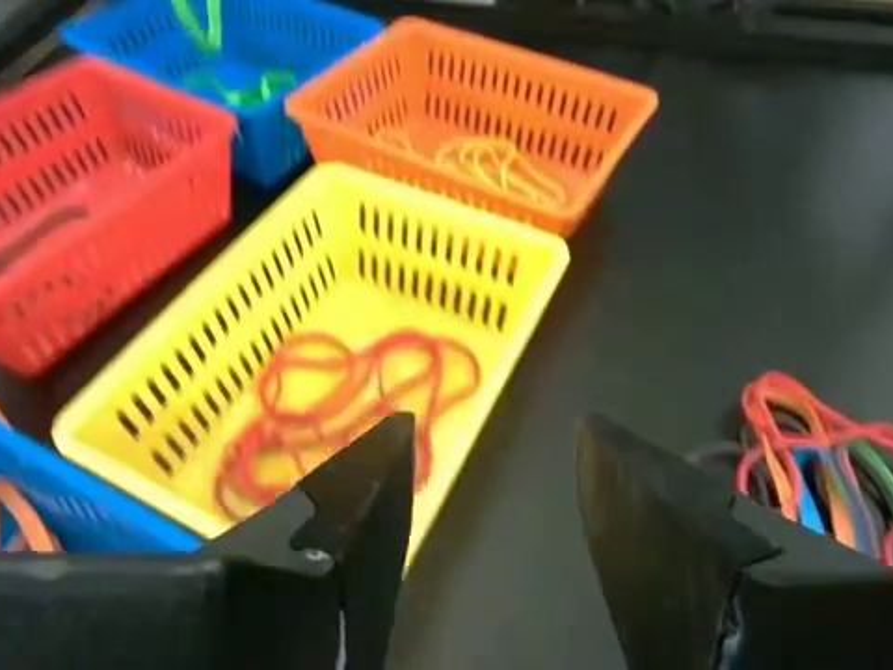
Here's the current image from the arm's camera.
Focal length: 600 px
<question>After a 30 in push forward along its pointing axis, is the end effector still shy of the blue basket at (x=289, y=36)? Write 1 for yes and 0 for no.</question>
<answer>0</answer>
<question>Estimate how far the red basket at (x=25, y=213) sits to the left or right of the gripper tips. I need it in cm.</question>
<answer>left: 22.5 cm</answer>
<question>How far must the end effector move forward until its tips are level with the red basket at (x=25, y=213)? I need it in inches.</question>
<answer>~8.7 in</answer>
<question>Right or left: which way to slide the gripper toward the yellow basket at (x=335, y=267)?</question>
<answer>left</answer>
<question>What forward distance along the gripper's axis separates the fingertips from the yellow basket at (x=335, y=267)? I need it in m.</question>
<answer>~0.180 m</answer>
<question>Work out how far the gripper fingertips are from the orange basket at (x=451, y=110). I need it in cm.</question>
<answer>~29.7 cm</answer>
